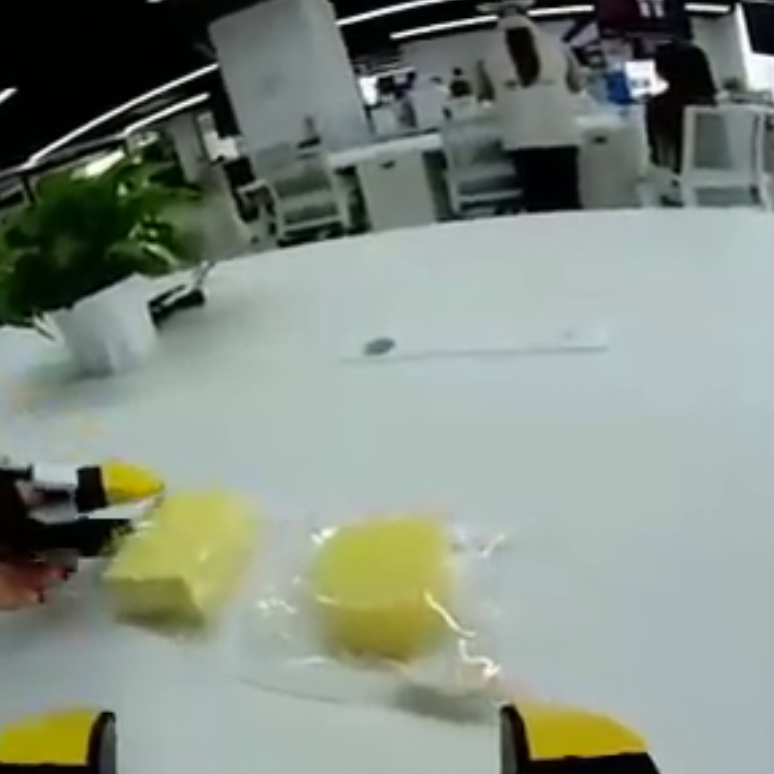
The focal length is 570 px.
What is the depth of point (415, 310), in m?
0.697
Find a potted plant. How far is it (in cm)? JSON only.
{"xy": [63, 262], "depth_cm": 66.1}
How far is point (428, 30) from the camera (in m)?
4.752
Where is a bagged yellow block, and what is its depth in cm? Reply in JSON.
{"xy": [176, 571], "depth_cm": 35.0}
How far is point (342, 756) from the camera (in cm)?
25.4
